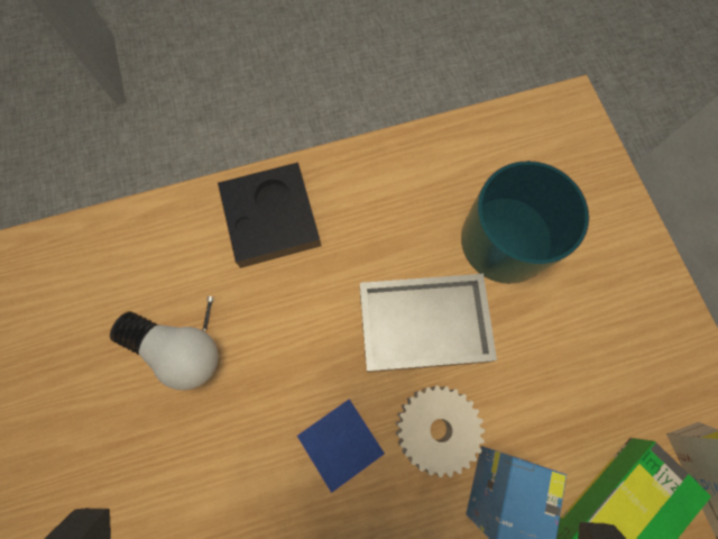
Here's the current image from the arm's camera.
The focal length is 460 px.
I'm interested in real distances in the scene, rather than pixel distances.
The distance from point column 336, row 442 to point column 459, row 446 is 8.8 centimeters.
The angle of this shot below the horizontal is 74 deg.
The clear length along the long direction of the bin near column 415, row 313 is 8.5 centimeters.
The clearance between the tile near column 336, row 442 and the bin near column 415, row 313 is 2.3 centimeters.
